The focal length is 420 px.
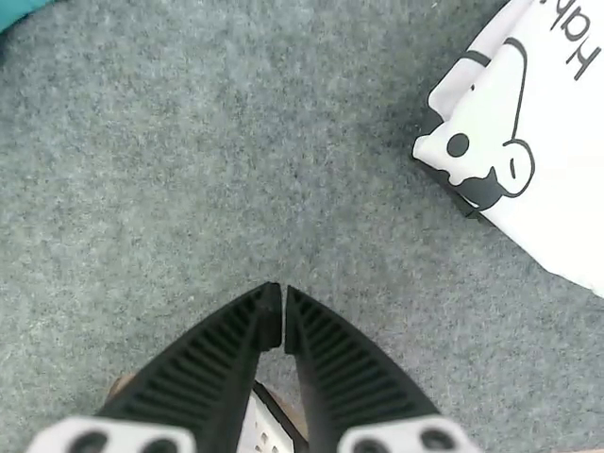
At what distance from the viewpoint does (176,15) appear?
215 millimetres

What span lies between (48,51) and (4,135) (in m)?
0.05

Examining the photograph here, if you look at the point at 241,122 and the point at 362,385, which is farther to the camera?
the point at 241,122

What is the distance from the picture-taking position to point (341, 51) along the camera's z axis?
0.738 ft

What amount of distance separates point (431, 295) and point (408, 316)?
19mm

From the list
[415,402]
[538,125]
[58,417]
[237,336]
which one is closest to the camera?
[415,402]

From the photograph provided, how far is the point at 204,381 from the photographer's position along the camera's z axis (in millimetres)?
90

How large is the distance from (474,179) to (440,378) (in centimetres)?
13.2

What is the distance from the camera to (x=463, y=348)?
261mm

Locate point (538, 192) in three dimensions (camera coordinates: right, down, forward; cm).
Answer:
(11.1, -1.7, 20.9)

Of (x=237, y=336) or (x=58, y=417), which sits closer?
(x=237, y=336)

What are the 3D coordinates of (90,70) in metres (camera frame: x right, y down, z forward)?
(-0.112, -0.079, 0.216)

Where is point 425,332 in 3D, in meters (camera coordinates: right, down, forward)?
(0.069, 0.064, 0.257)

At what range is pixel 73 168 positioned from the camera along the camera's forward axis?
22.4 cm

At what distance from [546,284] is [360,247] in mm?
118

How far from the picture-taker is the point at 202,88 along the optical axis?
8.73 inches

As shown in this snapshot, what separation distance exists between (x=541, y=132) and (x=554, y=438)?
0.20 m

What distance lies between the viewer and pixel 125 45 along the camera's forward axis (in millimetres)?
215

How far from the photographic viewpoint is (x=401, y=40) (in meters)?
0.23

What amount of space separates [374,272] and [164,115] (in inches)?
5.64

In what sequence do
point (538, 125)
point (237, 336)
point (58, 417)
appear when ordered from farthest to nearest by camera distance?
1. point (58, 417)
2. point (538, 125)
3. point (237, 336)

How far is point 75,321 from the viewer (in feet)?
0.78

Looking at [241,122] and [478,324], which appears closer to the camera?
[241,122]
